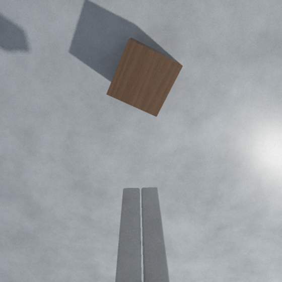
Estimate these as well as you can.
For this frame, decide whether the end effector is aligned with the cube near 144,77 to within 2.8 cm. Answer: nope
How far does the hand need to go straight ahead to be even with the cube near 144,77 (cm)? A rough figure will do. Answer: About 10 cm.
